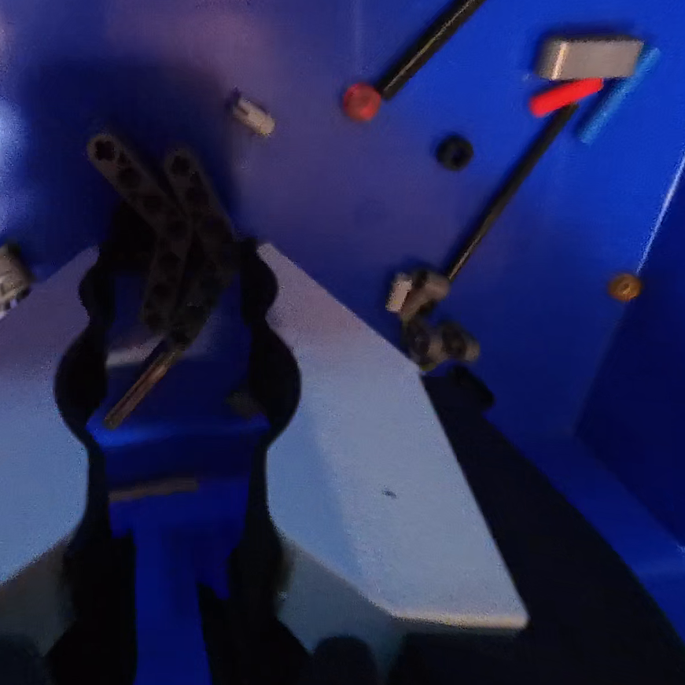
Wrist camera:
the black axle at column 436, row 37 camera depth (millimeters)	143
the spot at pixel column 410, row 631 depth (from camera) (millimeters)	67
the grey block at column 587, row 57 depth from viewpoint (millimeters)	158
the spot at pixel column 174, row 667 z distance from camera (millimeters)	158
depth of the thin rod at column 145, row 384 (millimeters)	164
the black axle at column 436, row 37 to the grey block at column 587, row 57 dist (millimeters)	37
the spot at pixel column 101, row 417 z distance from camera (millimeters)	173
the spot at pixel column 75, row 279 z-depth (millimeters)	107
